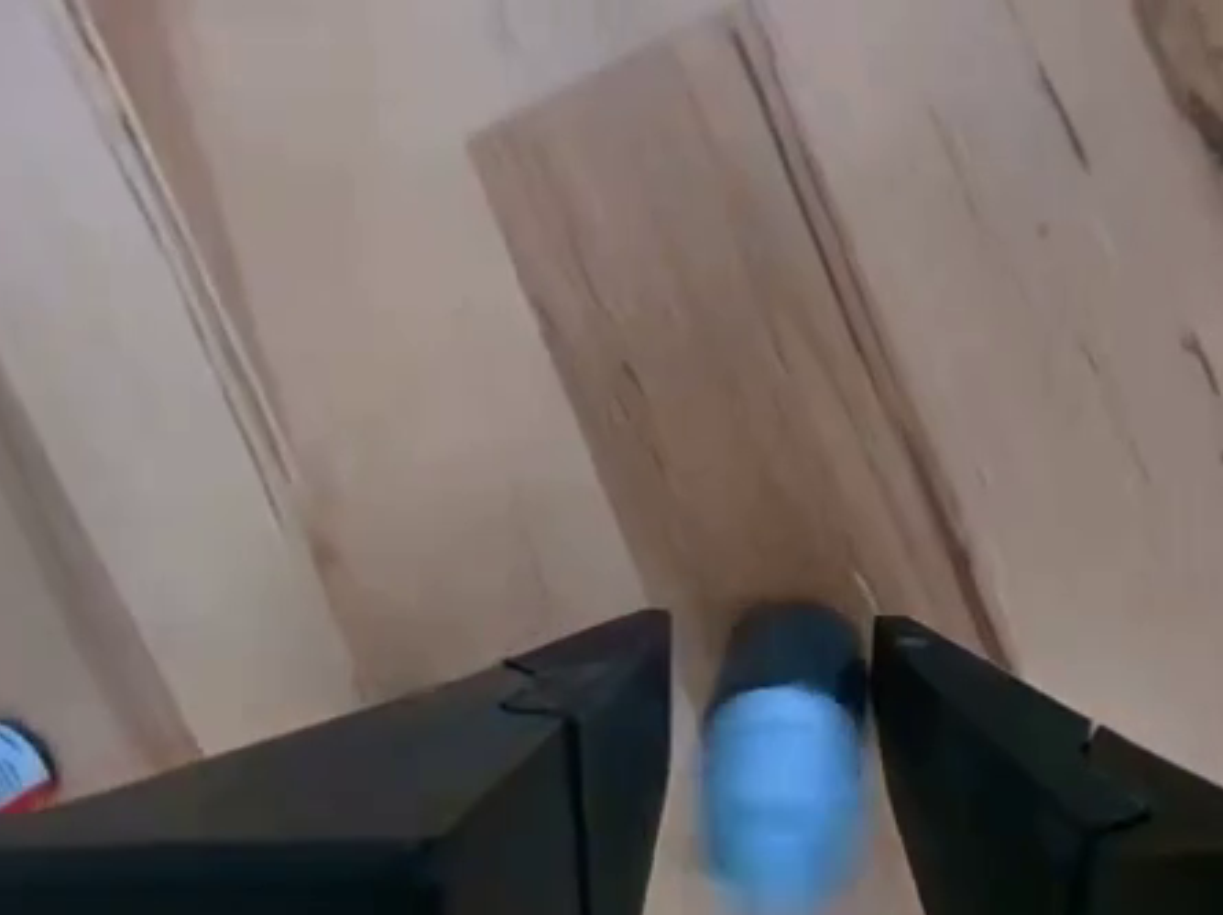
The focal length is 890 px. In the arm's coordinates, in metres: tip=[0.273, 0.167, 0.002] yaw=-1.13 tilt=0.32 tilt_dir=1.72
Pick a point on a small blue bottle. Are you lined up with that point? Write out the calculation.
Small blue bottle: pixel (781, 757)
Spot straight below the gripper: (784, 647)
Error right in the picture ≈ 0.004 m
Error up in the picture ≈ -0.004 m
Picture right, in the arm's axes = (cos(yaw), sin(yaw)) = (cos(-1.13), sin(-1.13)) = (0.427, -0.904)
Picture up, in the arm's axes = (-sin(yaw), cos(yaw)) = (0.904, 0.427)
Move = error right · picture right + error up · picture up = 0.004 · (0.427, -0.904) + (-0.004) · (0.904, 0.427) = (-0.002, -0.005) m
Goal = tip + move = (0.273, 0.167) + (-0.002, -0.005) = (0.271, 0.162) m
Distance to move = √((-0.002)² + (-0.005)²) = 0.005 m
Lined up (within 0.02 m)? 0.005 < 0.02, so yes
